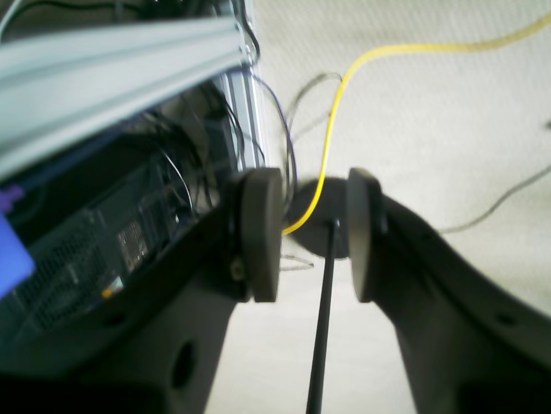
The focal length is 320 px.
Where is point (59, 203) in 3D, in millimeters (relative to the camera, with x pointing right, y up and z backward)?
(-310, 5, -497)

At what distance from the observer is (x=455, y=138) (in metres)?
0.562

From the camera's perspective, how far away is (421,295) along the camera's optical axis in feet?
0.222

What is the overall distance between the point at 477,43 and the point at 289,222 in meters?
0.473

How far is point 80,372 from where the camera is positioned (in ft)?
0.156

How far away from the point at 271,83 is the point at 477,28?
356 mm

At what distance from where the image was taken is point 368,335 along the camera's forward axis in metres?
0.892

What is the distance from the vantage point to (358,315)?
2.811 feet

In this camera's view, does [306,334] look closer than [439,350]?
No

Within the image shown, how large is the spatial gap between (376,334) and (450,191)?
1.588 feet

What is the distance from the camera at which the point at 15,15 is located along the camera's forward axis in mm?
614

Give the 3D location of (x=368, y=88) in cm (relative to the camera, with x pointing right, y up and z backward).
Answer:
(16.9, 21.5, -55.8)

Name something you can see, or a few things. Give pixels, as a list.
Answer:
- yellow cable [346, 78]
- thin black rod [320, 322]

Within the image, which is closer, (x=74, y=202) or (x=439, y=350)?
(x=439, y=350)

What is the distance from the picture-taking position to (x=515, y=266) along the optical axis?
0.671 metres

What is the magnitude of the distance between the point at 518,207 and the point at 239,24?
2.087ft

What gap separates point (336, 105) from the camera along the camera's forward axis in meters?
0.588

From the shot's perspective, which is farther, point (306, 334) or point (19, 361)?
point (306, 334)
